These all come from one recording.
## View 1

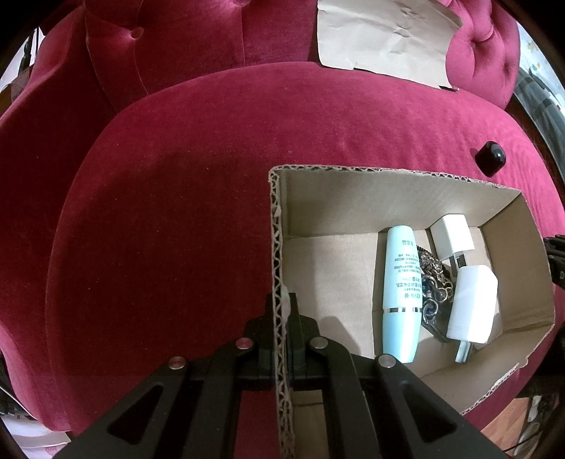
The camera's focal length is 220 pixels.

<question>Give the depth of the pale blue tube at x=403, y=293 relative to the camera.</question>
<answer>The depth is 0.112 m.</answer>
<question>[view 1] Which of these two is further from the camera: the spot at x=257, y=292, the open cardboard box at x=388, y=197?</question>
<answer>My answer is the spot at x=257, y=292.</answer>
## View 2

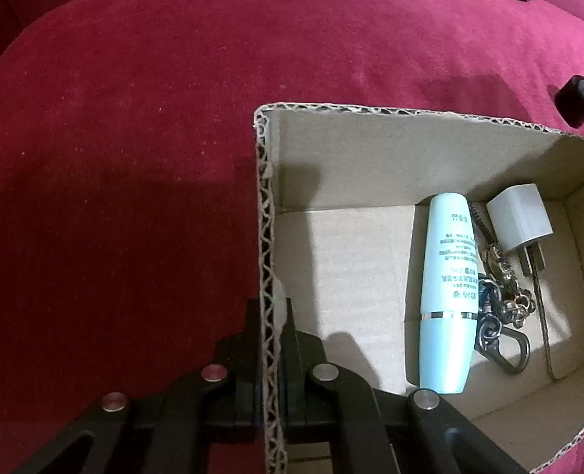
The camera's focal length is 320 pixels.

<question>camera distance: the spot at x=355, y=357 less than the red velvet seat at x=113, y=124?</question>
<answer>yes</answer>
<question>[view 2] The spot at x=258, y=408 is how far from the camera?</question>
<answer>Estimated at 0.069 m.</answer>
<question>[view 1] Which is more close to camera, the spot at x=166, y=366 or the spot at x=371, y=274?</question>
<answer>The nearer one is the spot at x=166, y=366.</answer>
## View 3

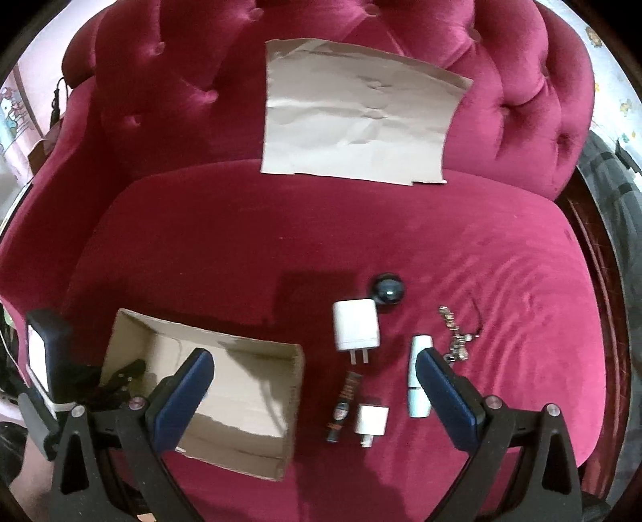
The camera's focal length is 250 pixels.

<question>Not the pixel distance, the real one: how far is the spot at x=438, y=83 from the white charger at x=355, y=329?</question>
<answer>Approximately 0.375 m.</answer>
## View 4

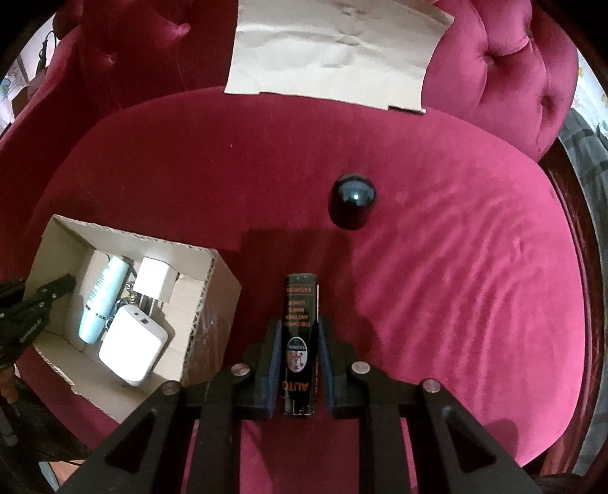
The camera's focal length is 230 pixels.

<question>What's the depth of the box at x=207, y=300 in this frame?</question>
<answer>About 0.115 m.</answer>
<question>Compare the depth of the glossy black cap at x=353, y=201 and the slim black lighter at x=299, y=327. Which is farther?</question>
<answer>The glossy black cap is the farther one.</answer>
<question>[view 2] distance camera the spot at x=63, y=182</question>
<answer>Its depth is about 0.149 m.</answer>
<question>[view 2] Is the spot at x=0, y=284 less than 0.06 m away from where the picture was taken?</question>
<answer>no</answer>
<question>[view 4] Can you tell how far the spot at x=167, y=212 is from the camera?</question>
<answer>The depth is 0.205 m.</answer>
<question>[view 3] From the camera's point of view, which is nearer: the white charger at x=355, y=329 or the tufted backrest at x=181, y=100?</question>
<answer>That would be the white charger.</answer>
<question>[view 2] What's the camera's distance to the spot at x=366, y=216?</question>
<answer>0.150 m from the camera.</answer>
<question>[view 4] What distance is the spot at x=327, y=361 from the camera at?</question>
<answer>0.087 m, roughly.</answer>
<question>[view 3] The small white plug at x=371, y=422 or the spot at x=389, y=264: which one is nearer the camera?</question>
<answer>The small white plug at x=371, y=422 sits closer.</answer>
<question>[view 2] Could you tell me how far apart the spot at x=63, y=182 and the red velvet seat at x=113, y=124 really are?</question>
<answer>roughly 0.046 m</answer>
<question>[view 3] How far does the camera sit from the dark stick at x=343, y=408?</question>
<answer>Roughly 0.224 m from the viewpoint.</answer>
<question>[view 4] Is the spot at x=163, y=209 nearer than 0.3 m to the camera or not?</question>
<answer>yes</answer>
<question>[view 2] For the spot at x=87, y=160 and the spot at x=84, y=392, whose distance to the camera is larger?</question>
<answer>That's the spot at x=87, y=160.</answer>
